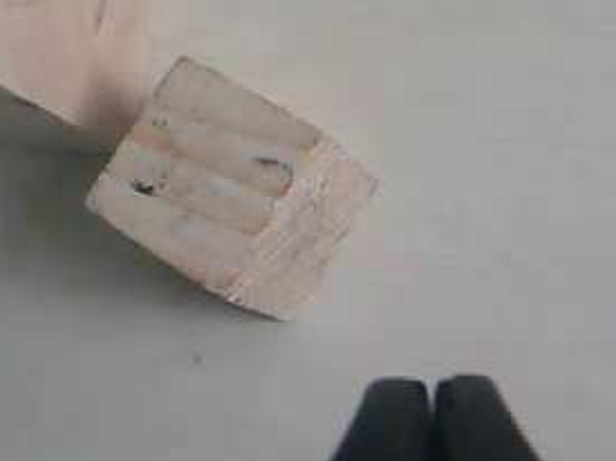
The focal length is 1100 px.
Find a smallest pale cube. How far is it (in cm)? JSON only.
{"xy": [225, 184], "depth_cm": 28.6}
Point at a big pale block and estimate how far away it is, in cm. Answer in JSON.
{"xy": [34, 39], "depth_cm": 30.4}
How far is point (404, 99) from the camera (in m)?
0.334
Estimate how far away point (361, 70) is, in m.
0.341
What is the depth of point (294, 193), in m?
0.283
